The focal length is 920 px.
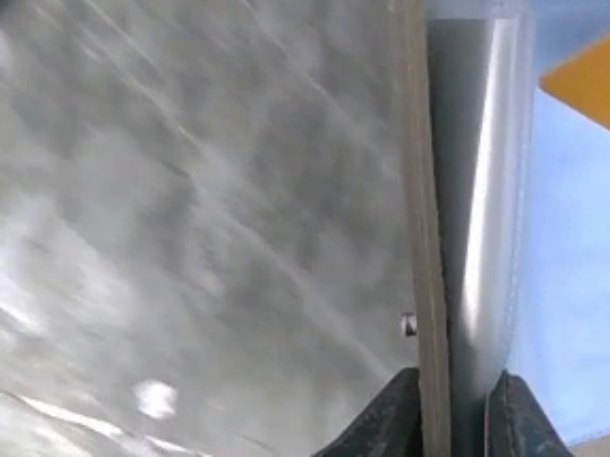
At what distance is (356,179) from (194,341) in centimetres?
4.4

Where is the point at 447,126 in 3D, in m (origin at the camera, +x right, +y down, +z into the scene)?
(0.018, -0.013, 0.117)

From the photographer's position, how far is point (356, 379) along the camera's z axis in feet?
0.625

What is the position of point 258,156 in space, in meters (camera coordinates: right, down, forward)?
(-0.008, -0.013, 0.179)

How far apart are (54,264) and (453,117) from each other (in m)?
0.093

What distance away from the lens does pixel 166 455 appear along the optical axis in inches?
7.51

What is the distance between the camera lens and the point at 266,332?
0.187 m

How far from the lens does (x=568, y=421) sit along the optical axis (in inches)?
7.49

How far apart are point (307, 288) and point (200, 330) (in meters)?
0.022

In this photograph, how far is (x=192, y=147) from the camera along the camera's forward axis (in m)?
0.178

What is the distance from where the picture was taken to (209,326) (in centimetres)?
18.6

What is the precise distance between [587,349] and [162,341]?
8.6cm

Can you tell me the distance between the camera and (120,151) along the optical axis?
0.177 metres

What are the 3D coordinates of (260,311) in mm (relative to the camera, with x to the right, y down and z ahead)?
(-8, 17, 186)

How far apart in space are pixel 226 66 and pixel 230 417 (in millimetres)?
69

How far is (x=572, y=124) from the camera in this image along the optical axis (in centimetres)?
17.7

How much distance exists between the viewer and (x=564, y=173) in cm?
17.7

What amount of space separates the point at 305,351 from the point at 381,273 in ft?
0.073
